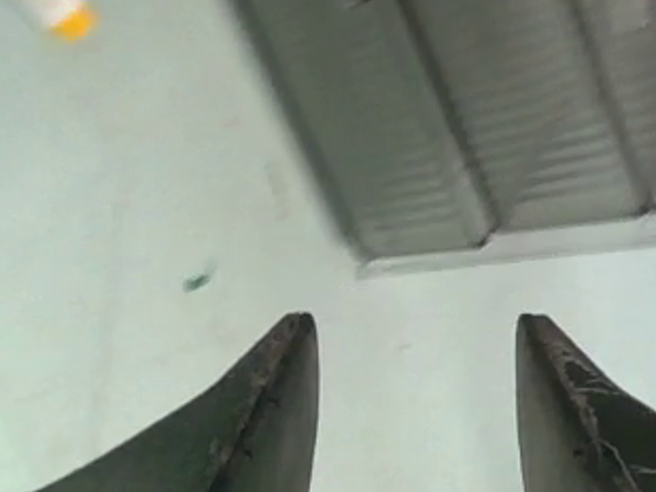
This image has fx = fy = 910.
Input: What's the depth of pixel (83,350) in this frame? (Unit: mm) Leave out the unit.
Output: 245
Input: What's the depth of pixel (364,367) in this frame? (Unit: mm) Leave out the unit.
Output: 327
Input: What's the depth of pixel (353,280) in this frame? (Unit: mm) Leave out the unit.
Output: 327
